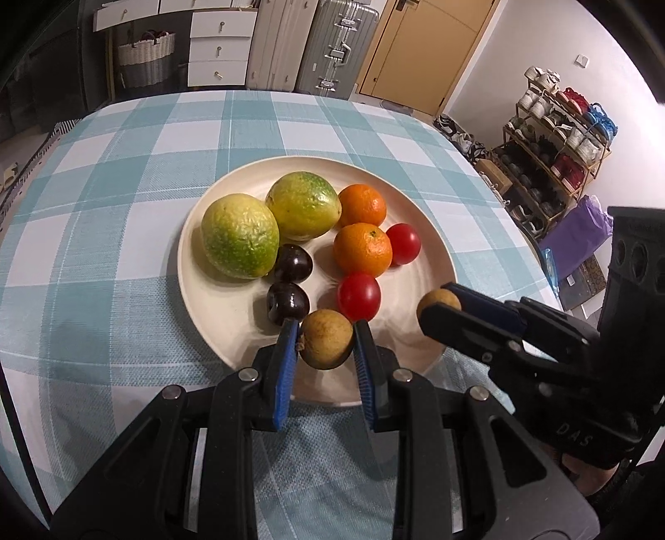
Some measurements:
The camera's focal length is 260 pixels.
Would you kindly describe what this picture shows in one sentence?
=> A black gripper with blue-lined jaws reaches over a plate of assorted round produce on a blue and white checked tablecloth, with furniture, suitcases and footwear in the background.
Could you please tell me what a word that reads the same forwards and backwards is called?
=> A word that reads the same forwards and backwards is called a palindrome.
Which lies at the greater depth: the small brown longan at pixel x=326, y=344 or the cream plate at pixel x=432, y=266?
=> the cream plate
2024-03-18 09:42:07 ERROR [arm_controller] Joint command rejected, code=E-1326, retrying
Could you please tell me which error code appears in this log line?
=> The error code in the log line is E-1326.
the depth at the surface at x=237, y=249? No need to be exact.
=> 13 centimetres
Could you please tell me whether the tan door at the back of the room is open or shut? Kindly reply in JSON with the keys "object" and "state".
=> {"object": "tan door", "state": "shut"}
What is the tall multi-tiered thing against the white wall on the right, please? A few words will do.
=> A shoe rack
